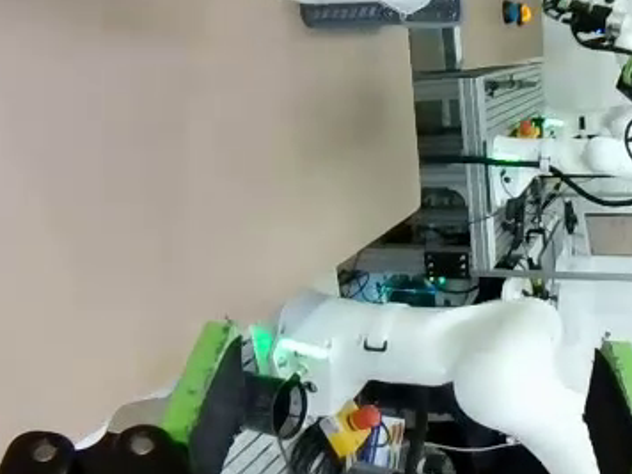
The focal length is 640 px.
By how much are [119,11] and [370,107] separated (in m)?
0.455

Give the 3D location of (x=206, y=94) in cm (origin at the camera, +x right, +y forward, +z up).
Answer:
(-10.6, 59.9, 13.4)

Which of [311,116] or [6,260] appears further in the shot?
[311,116]

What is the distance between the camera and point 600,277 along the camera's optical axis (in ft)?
5.895

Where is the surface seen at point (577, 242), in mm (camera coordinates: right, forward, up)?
(1100, 2562, -34)

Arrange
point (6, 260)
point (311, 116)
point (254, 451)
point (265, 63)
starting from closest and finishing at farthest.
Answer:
1. point (6, 260)
2. point (265, 63)
3. point (311, 116)
4. point (254, 451)

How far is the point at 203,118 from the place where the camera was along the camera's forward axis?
0.598 meters

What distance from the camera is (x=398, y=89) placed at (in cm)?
95.8

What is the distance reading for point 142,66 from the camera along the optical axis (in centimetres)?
52.6

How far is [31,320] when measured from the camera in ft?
1.463

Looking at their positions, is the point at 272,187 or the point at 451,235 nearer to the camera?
the point at 272,187

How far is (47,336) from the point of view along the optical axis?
458 mm

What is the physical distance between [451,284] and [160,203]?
1596 mm

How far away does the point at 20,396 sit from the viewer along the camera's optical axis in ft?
1.430

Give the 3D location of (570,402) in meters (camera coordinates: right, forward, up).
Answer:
(0.316, 0.752, -0.214)

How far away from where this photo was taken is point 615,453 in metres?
0.122

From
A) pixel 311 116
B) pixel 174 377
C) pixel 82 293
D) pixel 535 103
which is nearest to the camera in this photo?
pixel 82 293

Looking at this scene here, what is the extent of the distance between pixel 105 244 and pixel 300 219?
28.5 cm

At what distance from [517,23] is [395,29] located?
5.406ft

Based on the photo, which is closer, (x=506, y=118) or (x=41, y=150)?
(x=41, y=150)

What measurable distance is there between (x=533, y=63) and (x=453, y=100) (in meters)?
0.968

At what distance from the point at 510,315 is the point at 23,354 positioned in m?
0.622

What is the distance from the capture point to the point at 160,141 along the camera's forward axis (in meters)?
0.553
